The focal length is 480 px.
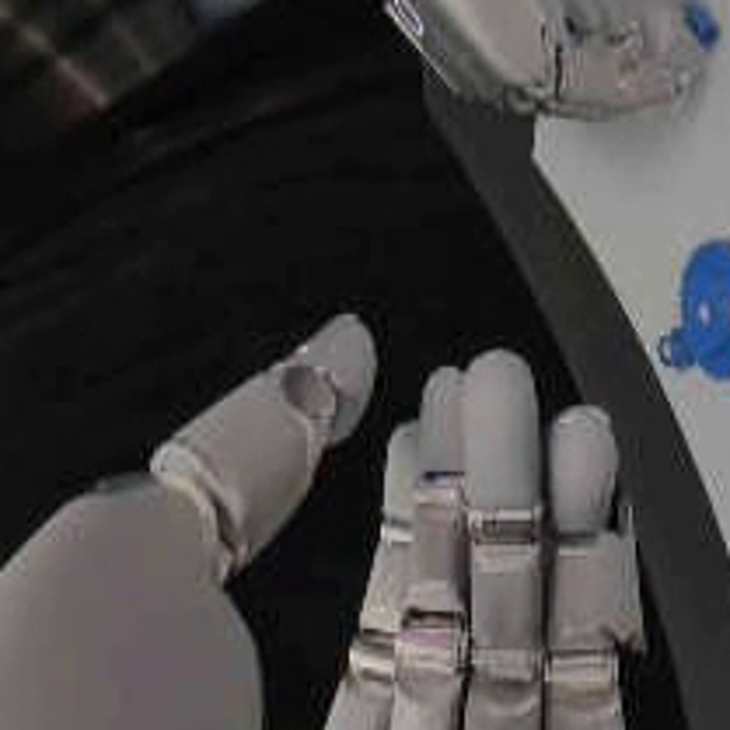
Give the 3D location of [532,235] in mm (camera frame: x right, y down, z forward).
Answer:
(178, -116, 502)

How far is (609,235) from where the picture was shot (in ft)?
1.147

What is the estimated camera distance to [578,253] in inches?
16.12

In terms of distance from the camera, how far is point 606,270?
0.366 m

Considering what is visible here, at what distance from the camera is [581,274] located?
41.2 centimetres

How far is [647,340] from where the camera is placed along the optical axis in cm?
32.0

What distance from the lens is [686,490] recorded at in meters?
0.292

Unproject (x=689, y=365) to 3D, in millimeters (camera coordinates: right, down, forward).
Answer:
(195, -13, 258)

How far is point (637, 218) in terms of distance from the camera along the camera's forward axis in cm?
30.7

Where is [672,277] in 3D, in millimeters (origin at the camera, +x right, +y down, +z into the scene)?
(196, -56, 280)

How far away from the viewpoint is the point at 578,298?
0.428 metres

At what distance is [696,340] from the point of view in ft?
0.792
